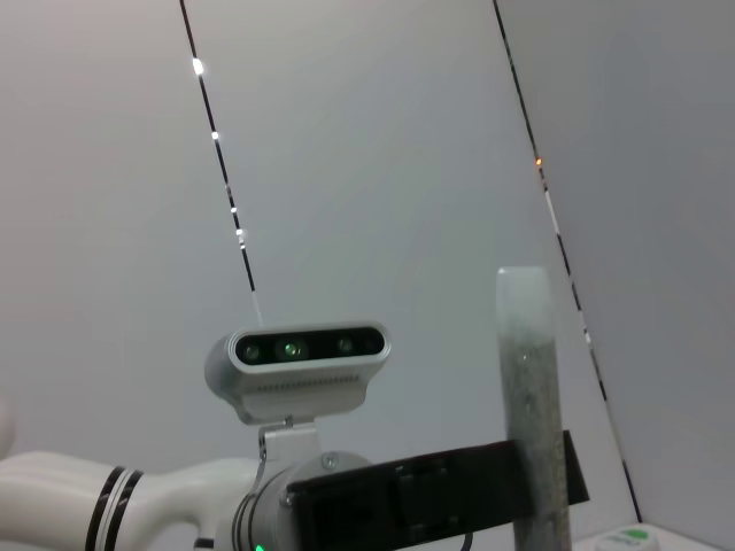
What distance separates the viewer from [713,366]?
0.692 metres

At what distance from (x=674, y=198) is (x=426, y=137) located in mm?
326

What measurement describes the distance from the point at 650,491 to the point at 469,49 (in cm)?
60.5

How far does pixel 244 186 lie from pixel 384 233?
182 millimetres

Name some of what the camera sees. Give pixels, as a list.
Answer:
- knife (527, 380)

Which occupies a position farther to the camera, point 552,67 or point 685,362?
point 552,67

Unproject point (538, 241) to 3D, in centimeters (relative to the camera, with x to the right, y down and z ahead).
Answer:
(21.3, -4.7, 91.1)

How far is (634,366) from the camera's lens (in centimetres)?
82.4

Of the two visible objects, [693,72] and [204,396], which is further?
[204,396]

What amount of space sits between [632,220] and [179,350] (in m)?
0.529

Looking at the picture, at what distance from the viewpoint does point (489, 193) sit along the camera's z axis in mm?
906

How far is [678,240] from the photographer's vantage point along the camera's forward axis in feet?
2.291

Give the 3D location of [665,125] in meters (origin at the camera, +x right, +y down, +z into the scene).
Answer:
(0.281, -0.147, 0.680)

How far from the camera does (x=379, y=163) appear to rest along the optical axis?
2.901 feet

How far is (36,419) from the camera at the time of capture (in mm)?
768

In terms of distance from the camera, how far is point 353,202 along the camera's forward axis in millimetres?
873

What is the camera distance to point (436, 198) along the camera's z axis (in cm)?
89.3

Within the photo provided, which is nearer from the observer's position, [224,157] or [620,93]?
[620,93]
